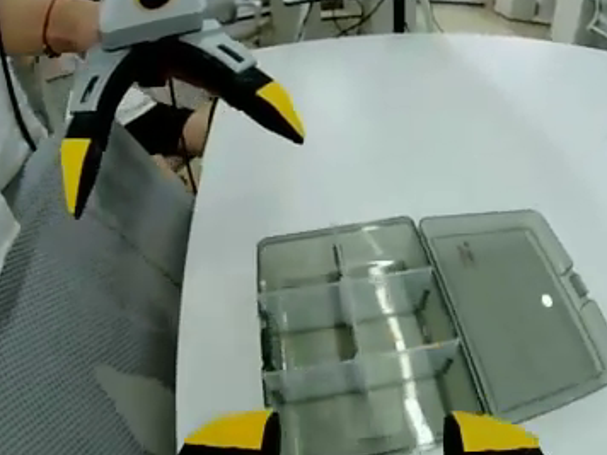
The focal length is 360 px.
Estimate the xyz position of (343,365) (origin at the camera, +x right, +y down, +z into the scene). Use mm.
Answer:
(21, 76, 187)

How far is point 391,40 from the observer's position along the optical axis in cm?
70.0

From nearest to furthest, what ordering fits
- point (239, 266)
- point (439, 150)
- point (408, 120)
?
point (239, 266)
point (439, 150)
point (408, 120)

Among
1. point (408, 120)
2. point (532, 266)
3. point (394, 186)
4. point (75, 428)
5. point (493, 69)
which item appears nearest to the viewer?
point (75, 428)

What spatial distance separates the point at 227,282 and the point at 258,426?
0.217m

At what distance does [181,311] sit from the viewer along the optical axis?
289 millimetres

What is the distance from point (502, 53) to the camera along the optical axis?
2.055ft

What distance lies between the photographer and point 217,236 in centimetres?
34.3

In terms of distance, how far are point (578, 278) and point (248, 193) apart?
323mm

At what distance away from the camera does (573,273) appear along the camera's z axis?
0.217 metres

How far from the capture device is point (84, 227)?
268 mm

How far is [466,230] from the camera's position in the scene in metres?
0.265

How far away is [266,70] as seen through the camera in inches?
24.92

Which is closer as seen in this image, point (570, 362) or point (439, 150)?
point (570, 362)

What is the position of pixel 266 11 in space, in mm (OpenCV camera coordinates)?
(-358, -1737, 2526)

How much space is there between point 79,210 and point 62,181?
0.112 meters

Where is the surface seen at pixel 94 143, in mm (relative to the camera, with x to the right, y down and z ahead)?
(-128, -52, 189)

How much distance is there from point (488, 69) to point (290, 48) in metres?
0.410

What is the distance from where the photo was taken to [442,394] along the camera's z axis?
206 millimetres

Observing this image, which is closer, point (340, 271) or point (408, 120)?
point (340, 271)

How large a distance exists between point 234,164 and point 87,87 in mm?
242

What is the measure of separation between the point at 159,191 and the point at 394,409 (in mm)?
299

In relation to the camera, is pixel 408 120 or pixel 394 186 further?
pixel 408 120
